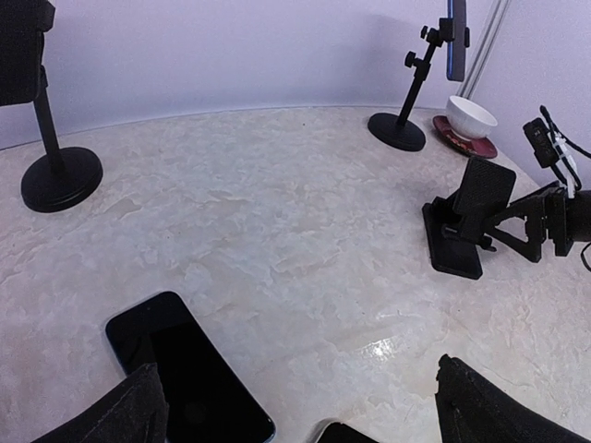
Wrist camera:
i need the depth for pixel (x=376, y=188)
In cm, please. 43.5
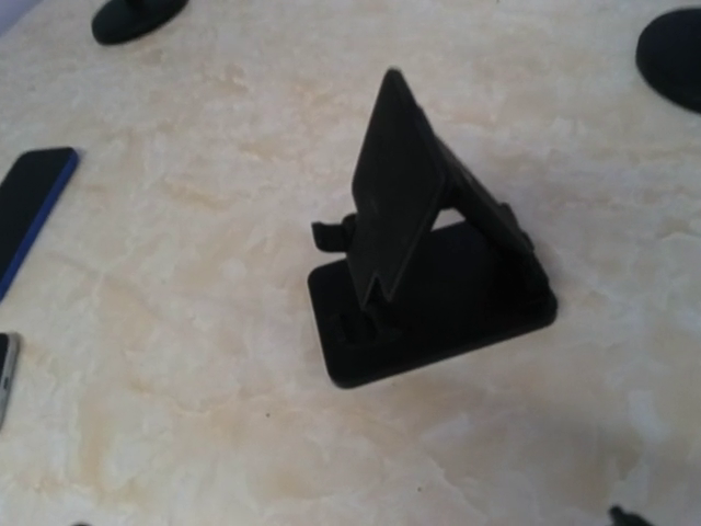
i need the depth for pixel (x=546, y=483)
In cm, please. 21.8
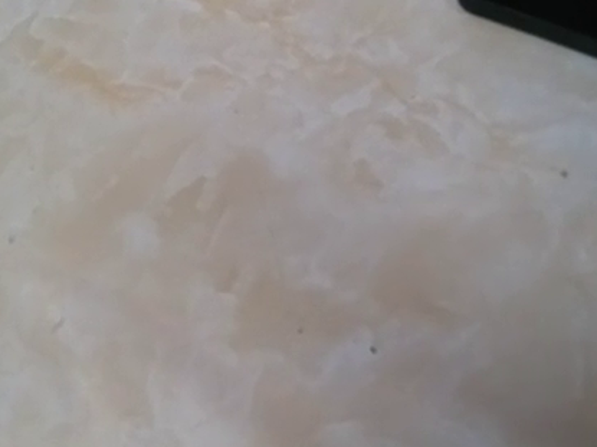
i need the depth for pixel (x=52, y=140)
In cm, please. 24.7
